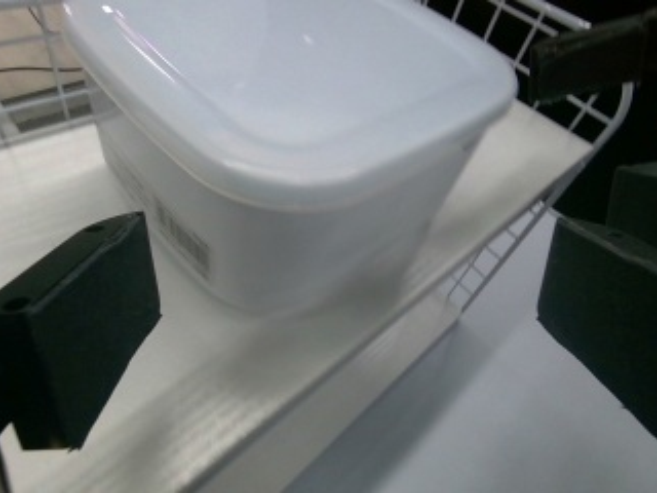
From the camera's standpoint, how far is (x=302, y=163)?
0.105 m

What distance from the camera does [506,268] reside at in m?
0.472

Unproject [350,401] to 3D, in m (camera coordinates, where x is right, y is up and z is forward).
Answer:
(0.016, -0.115, 0.332)

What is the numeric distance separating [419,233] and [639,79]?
0.344 feet

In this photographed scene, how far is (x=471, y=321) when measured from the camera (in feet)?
1.373

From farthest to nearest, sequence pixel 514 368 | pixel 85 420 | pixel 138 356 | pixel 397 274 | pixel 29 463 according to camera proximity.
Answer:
pixel 514 368 → pixel 397 274 → pixel 138 356 → pixel 29 463 → pixel 85 420

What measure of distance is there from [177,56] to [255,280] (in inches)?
2.66

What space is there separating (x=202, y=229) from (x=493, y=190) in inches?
5.76

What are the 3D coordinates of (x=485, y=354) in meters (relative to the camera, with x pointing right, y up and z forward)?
(0.140, -0.096, 0.399)

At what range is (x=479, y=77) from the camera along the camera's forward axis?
0.150m

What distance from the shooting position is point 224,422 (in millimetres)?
123

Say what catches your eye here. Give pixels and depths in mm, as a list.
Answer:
- container (294, 155): 106 mm

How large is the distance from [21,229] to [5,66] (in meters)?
1.788

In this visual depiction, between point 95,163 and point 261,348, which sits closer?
point 261,348

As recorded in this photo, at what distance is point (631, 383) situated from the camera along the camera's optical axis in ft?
0.255

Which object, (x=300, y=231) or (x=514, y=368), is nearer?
(x=300, y=231)

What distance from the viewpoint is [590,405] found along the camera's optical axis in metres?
0.387

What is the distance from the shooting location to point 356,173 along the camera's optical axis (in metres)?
0.107
